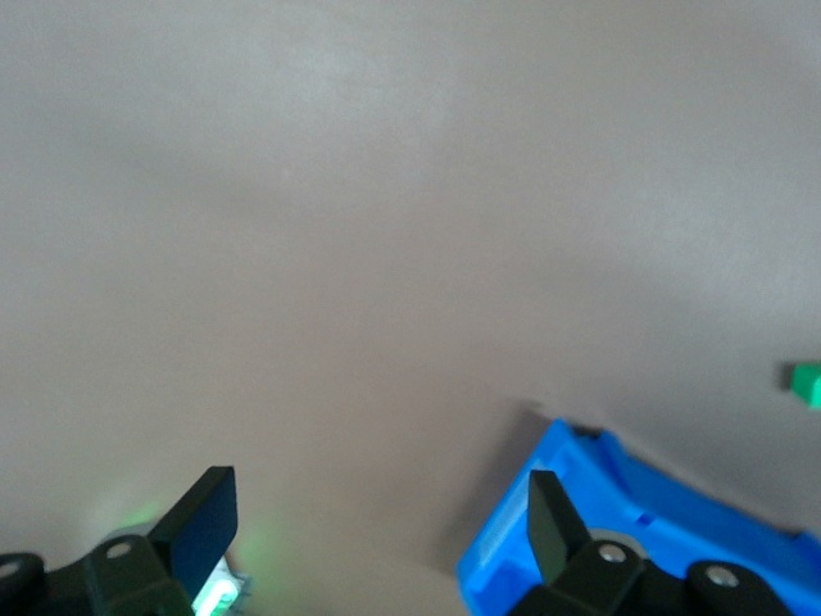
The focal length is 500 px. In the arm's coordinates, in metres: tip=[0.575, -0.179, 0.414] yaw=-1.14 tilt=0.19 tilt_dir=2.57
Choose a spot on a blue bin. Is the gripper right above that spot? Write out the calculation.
Blue bin: pixel (617, 493)
Where the gripper would land: (462, 299)
Error right in the picture ~ 0.150 m
Error up in the picture ~ -0.157 m
Picture right, in the arm's axes = (cos(yaw), sin(yaw)) = (cos(-1.14), sin(-1.14)) = (0.418, -0.909)
Picture up, in the arm's axes = (-sin(yaw), cos(yaw)) = (0.909, 0.418)
Move = error right * picture right + error up * picture up = 0.150 * (0.418, -0.909) + (-0.157) * (0.909, 0.418) = (-0.080, -0.202) m
Goal = tip + move = (0.575, -0.179) + (-0.080, -0.202) = (0.495, -0.381) m
Length of the move = sqrt((-0.080)**2 + (-0.202)**2) = 0.217 m
Lined up (within 0.02 m)? 0.217 >= 0.02, so no
